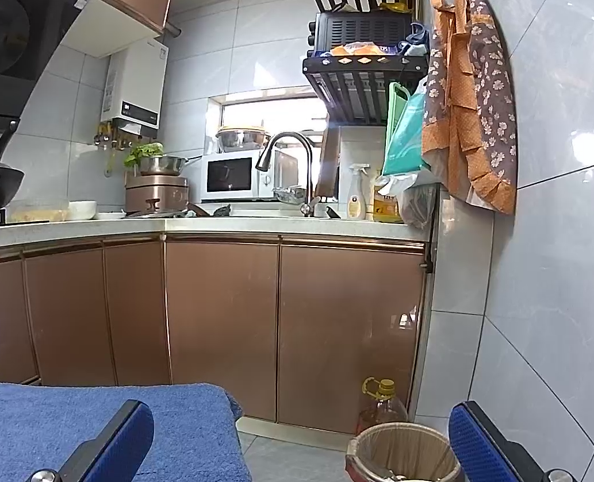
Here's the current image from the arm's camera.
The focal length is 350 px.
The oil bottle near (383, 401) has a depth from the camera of 93.5 cm.
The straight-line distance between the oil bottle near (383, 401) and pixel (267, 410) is 44.9 cm.
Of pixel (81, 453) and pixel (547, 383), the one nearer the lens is pixel (81, 453).
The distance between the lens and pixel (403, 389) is 101.9 cm.
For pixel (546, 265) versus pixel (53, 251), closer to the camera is pixel (546, 265).
